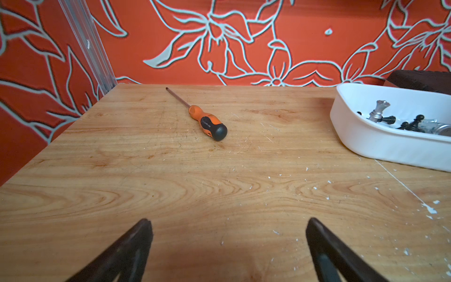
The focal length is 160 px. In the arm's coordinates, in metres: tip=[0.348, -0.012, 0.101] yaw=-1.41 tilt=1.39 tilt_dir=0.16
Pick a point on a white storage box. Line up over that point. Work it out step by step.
White storage box: pixel (375, 140)
Going straight down, the gripper lands at: (226, 272)
Error right in the image ~ 0.223 m
Error up in the image ~ 0.141 m
Image right, in the arm's axes = (cos(yaw), sin(yaw)) = (cos(-1.41), sin(-1.41)) = (0.160, -0.987)
Image up, in the arm's axes = (-sin(yaw), cos(yaw)) = (0.987, 0.160)
Move = error right * image right + error up * image up = 0.223 * (0.160, -0.987) + 0.141 * (0.987, 0.160) = (0.175, -0.198) m
Target = tip + move = (0.348, -0.012) + (0.175, -0.198) = (0.523, -0.210) m
Distance to move = sqrt(0.175**2 + (-0.198)**2) = 0.264 m
Lined up already (within 0.02 m)? 0.264 >= 0.02, so no
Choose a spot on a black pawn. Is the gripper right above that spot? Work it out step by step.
Black pawn: pixel (412, 125)
Going straight down, the gripper lands at: (226, 272)
Error right in the image ~ 0.373 m
Error up in the image ~ 0.219 m
Image right, in the arm's axes = (cos(yaw), sin(yaw)) = (cos(-1.41), sin(-1.41)) = (0.160, -0.987)
Image up, in the arm's axes = (-sin(yaw), cos(yaw)) = (0.987, 0.160)
Move = error right * image right + error up * image up = 0.373 * (0.160, -0.987) + 0.219 * (0.987, 0.160) = (0.276, -0.333) m
Target = tip + move = (0.348, -0.012) + (0.276, -0.333) = (0.624, -0.345) m
Distance to move = sqrt(0.276**2 + (-0.333)**2) = 0.433 m
Lined up (within 0.02 m)? 0.433 >= 0.02, so no
